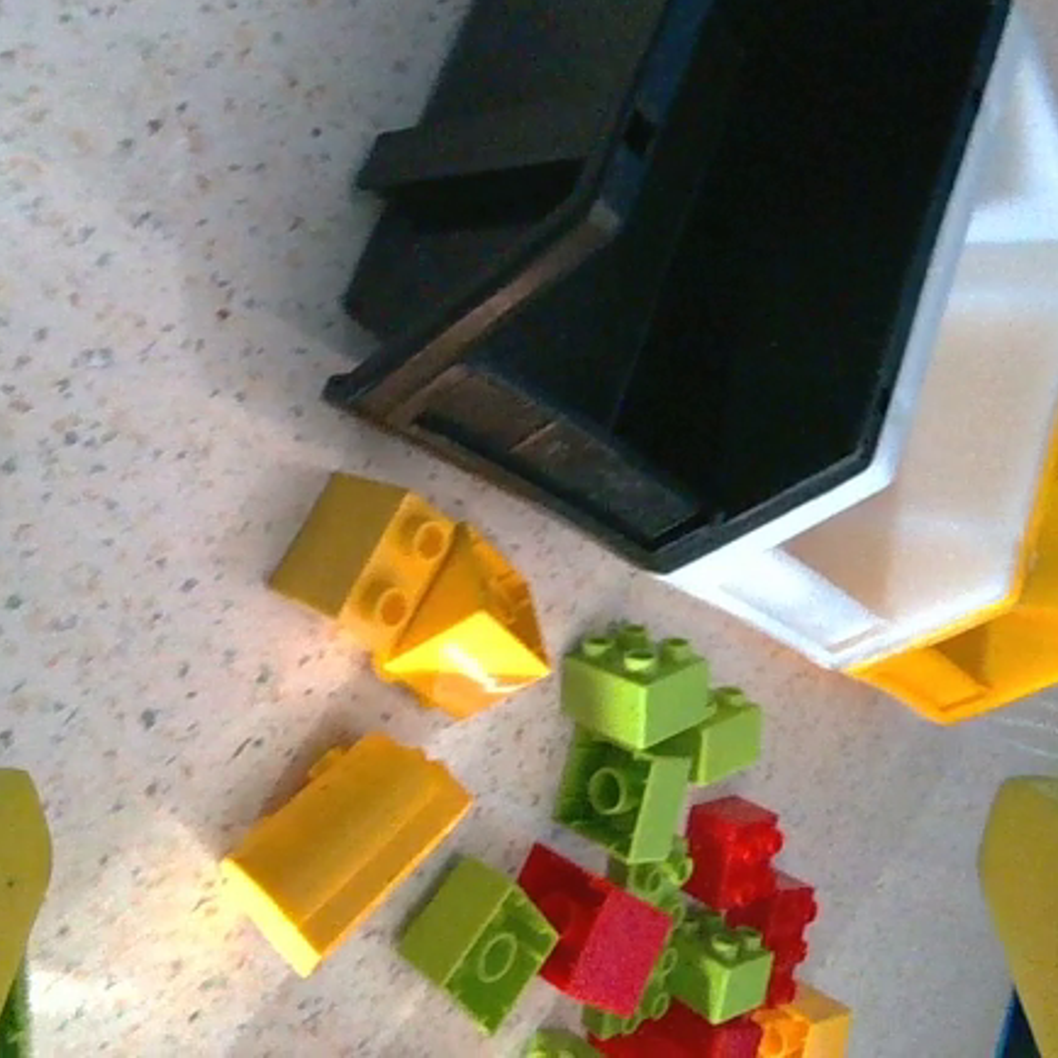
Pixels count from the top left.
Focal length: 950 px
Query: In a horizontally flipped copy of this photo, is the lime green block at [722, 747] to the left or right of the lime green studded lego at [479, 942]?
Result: left
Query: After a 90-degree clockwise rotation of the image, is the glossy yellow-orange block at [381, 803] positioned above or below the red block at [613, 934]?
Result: above
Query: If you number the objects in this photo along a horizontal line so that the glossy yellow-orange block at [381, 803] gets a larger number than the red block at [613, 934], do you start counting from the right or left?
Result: right
